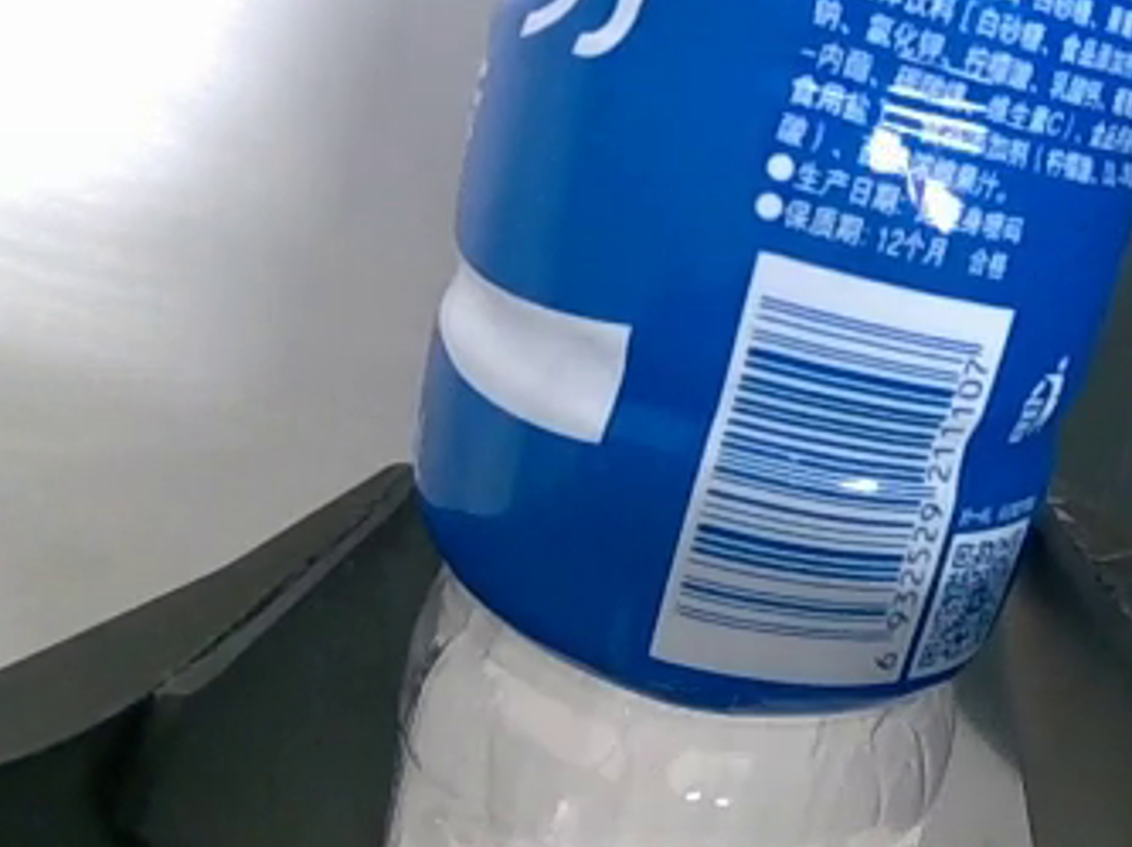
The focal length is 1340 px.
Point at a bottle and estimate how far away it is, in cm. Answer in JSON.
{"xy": [844, 22], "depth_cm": 9.2}
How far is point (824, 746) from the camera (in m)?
0.11
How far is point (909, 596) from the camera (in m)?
0.11
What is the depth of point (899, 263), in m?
0.10
